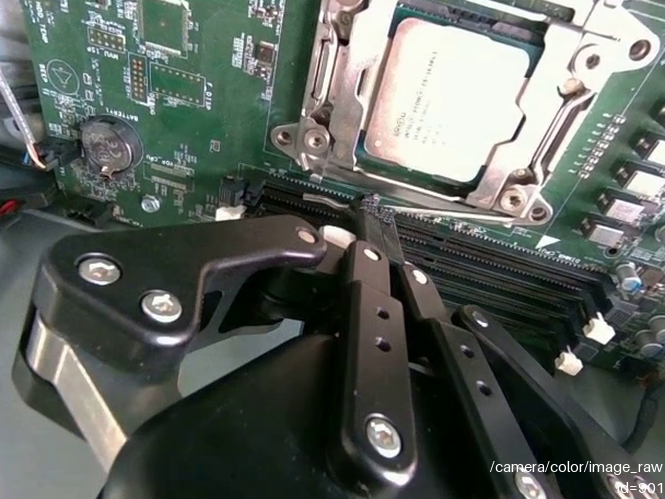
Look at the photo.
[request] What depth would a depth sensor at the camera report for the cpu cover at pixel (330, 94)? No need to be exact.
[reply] About 136 mm from the camera.
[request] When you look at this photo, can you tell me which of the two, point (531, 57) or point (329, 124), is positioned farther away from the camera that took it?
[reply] Point (329, 124) is further.
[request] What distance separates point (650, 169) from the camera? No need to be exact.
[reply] Close to 133 mm.
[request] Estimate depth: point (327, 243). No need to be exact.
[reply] Close to 124 mm.
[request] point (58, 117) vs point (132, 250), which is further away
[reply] Farther: point (58, 117)
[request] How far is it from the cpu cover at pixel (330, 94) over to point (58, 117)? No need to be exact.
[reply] About 112 mm.
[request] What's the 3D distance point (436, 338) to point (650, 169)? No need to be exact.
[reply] It comes to 95 mm.
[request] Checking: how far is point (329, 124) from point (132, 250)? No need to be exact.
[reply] approx 81 mm
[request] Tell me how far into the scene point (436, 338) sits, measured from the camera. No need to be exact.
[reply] Roughly 97 mm from the viewpoint.
